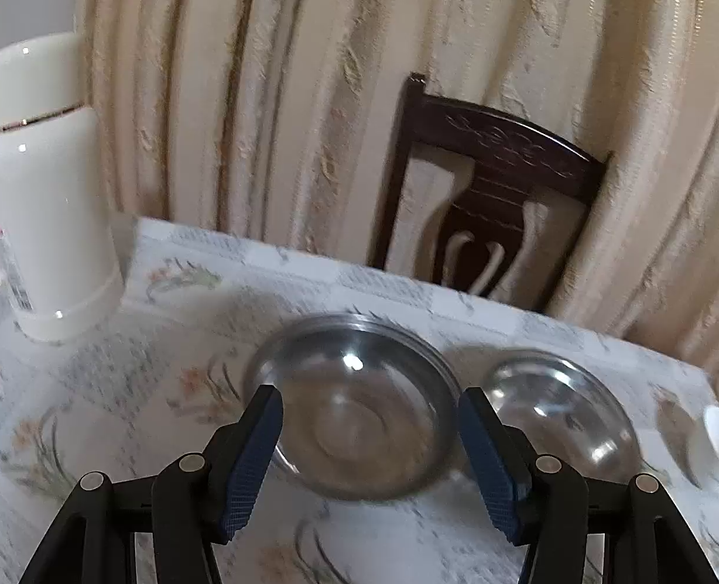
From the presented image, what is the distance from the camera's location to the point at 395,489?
181 mm

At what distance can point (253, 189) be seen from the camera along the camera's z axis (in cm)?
60.6

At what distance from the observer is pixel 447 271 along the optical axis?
2.190 ft

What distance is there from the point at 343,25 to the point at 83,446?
558 millimetres

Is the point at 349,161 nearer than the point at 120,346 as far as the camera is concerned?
No

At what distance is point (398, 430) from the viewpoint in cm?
23.8

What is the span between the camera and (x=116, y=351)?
232 millimetres

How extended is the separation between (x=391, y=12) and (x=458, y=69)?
0.146m

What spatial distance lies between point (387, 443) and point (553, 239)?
1.855ft

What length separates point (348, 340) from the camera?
0.243 meters

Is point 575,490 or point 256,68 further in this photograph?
point 256,68

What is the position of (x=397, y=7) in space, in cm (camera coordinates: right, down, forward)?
(5.7, -44.9, 43.7)

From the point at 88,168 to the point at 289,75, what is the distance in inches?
14.82

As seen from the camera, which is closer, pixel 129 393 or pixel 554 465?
pixel 554 465

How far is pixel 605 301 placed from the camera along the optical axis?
53.2cm

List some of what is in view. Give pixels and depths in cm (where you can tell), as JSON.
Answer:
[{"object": "chair", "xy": [490, 205], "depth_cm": 58.1}, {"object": "curtain", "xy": [308, 48], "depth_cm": 43.9}, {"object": "tablecloth", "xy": [144, 370], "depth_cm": 22.8}, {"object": "thermos", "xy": [45, 182]}]

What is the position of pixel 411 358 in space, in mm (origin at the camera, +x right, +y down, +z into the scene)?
(36, 46, 247)

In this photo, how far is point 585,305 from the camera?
0.543 meters
